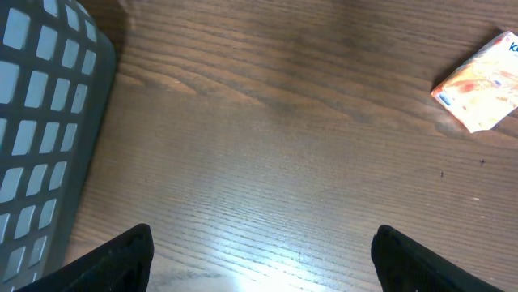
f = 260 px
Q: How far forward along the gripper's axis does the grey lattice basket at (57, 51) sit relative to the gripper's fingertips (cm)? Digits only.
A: 13.9
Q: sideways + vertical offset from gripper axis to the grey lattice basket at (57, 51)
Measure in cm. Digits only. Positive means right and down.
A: -15.6, -5.0
